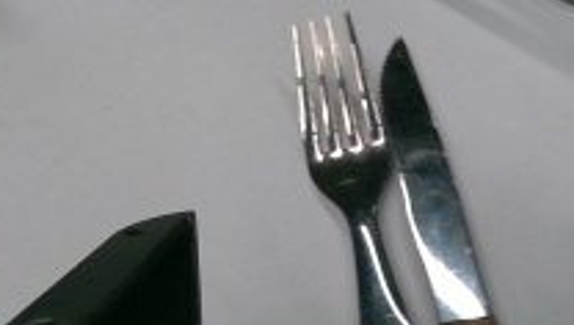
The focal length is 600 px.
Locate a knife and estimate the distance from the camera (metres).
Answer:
(423, 185), 0.158 metres

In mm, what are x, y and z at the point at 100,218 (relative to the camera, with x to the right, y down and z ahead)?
(-52, 16, 179)

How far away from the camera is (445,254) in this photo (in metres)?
0.143

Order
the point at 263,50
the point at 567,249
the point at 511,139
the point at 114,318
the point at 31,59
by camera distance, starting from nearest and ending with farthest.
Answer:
the point at 114,318, the point at 567,249, the point at 511,139, the point at 263,50, the point at 31,59

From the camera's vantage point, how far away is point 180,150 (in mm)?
191

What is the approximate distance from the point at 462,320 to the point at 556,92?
0.286 ft

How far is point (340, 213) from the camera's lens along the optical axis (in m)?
0.163

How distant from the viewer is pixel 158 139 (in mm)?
196

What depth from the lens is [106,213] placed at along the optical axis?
0.589 ft

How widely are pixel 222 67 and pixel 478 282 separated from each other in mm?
119

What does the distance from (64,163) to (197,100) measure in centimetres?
4.5

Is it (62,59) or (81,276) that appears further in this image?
(62,59)

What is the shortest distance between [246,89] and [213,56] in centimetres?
2.3

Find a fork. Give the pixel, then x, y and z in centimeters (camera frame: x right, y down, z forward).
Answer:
(346, 144), at (1.8, -0.5, 17.7)

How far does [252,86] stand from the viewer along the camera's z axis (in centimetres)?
20.4

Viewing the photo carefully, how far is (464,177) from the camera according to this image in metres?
0.162

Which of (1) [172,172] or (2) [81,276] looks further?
(1) [172,172]

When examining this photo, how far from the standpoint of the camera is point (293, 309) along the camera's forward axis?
14.6 cm

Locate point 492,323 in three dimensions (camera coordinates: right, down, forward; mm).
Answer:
(45, 36, 126)
